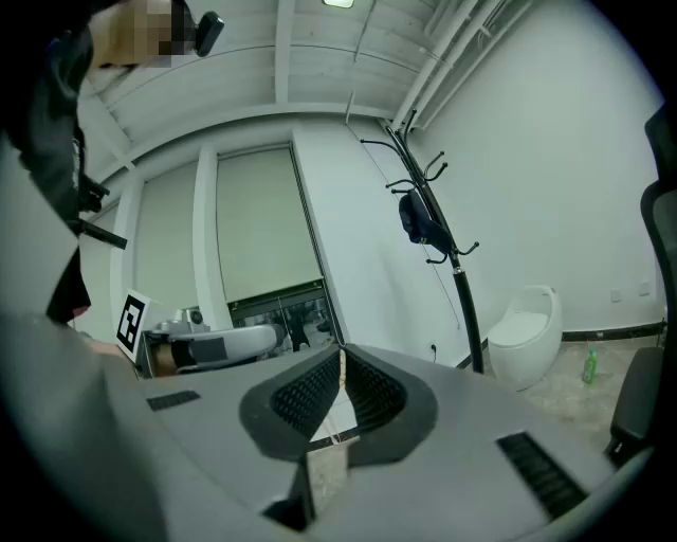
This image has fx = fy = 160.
Operator: Let me know the depth of the spot at pixel (x=427, y=304). In cm, please.
Robot: 116.4
Operator: Let me know the depth of the spot at pixel (x=230, y=161). In cm, please.
Robot: 122.5
Operator: Let me know the depth of the spot at pixel (x=376, y=262). In cm, please.
Robot: 113.6
Operator: Let me know the depth of the spot at pixel (x=414, y=221). In cm, please.
Robot: 60.2
Operator: Let me know the depth of the spot at pixel (x=213, y=206). In cm, please.
Robot: 107.3
Operator: Let me know the depth of the spot at pixel (x=245, y=174). In cm, please.
Robot: 123.3
Operator: Calculate the distance from the spot at pixel (x=230, y=161) to the spot at pixel (x=376, y=262). In cm, please.
Robot: 168.3
